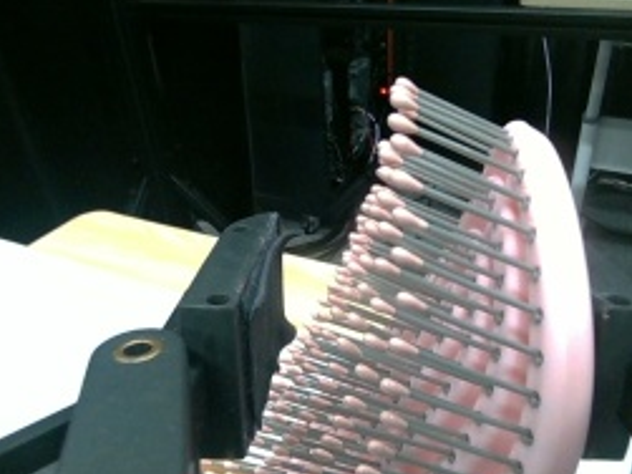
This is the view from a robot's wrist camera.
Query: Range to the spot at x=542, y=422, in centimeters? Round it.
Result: 7 centimeters
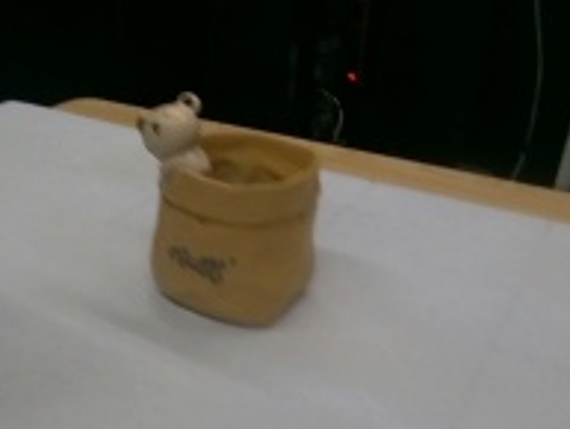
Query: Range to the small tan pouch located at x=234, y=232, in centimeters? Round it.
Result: 29 centimeters
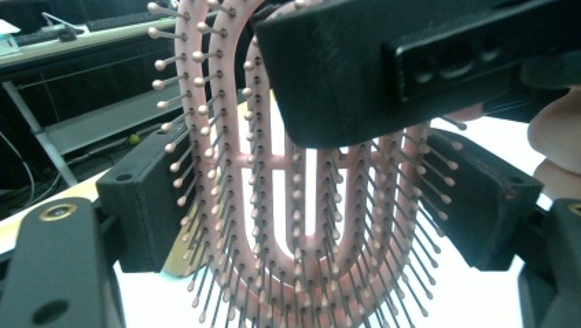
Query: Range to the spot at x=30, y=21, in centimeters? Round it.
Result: 135 centimeters
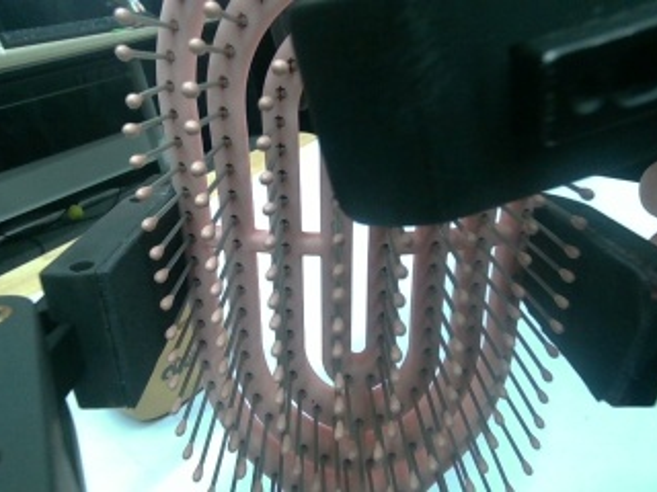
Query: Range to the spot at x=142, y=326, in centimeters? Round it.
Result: 8 centimeters
